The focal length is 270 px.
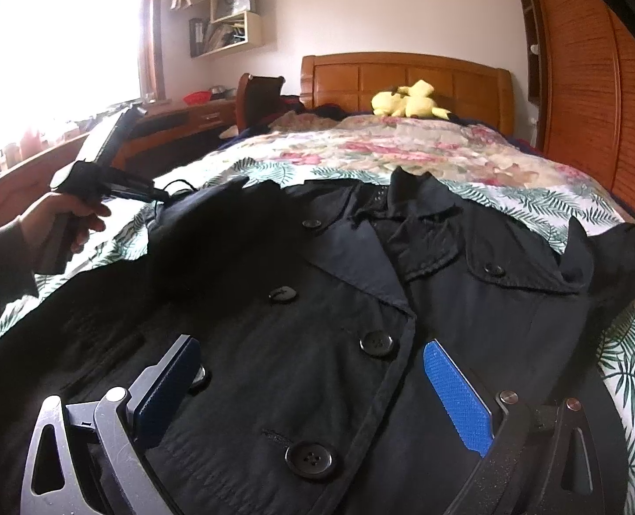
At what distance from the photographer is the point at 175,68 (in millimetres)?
1459

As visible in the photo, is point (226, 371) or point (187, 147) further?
point (187, 147)

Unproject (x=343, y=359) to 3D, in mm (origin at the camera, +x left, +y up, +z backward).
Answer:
(-17, -66, -164)

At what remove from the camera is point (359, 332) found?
0.186 meters

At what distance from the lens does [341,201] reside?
387 mm

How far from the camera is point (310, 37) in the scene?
1.487 meters

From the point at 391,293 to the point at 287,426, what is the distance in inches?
5.44

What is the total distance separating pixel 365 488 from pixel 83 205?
364 millimetres

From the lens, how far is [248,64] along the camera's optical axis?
1.721 m

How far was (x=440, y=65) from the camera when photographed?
4.236 ft

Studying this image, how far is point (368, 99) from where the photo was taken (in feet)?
5.044

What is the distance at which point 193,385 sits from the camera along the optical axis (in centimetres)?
13.9

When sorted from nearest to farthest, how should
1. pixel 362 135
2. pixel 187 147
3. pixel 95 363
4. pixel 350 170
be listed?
pixel 95 363 < pixel 350 170 < pixel 362 135 < pixel 187 147

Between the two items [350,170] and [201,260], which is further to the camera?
[350,170]

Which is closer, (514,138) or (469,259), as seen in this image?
(469,259)

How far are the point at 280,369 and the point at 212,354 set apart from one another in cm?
4.9

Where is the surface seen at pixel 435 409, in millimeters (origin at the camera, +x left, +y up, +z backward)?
(-68, -86, -124)

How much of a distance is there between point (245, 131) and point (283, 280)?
46.98 inches

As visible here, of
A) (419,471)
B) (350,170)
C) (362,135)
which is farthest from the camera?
(362,135)

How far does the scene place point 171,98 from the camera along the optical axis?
1.519m

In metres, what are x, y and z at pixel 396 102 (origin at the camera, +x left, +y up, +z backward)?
(-0.473, 0.914, -1.351)

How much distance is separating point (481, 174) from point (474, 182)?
4.33 inches

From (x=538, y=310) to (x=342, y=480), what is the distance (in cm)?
20.2
